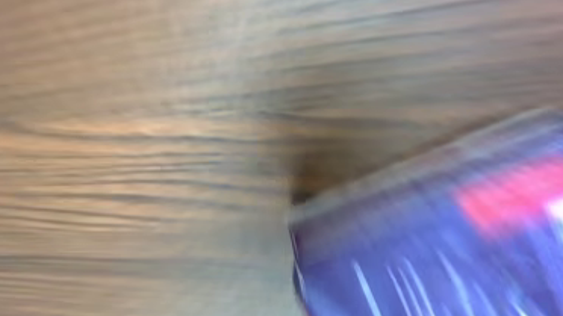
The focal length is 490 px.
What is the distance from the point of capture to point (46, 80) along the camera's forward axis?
203 millimetres

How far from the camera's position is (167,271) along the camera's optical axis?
0.222 meters

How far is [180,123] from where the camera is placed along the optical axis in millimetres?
206

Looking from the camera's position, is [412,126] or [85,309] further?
[85,309]

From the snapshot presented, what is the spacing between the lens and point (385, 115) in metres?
0.203

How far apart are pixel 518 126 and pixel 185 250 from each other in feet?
0.473

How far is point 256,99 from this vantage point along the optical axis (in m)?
0.203

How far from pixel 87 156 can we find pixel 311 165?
0.099m

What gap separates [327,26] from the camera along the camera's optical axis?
7.71 inches

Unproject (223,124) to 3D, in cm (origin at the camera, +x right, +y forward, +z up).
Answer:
(-2.5, 20.6, 1.4)

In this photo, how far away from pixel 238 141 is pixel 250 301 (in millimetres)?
76

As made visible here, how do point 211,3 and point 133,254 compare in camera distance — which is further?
point 133,254

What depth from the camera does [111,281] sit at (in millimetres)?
225

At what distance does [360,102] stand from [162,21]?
0.085 m

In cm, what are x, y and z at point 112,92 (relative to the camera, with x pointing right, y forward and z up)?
(-7.2, 20.4, 2.8)

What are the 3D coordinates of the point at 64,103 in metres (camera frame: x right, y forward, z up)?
(-0.095, 0.205, 0.024)

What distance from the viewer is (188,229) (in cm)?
21.7

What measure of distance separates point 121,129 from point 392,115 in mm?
112

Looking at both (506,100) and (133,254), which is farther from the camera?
(133,254)

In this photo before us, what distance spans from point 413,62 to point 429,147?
0.111 feet

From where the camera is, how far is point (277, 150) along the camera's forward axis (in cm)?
20.8
